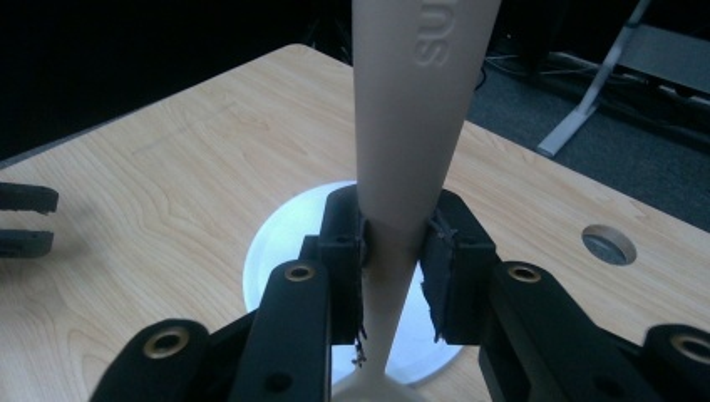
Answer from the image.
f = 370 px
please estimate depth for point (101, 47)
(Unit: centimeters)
113.2 centimeters
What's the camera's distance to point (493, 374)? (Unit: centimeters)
7.2 centimeters
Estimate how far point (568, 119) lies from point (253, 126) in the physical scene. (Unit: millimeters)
1406 millimeters
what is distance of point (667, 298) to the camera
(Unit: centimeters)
32.3 centimeters
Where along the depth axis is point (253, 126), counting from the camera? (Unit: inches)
18.9 inches
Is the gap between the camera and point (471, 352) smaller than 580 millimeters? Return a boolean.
true
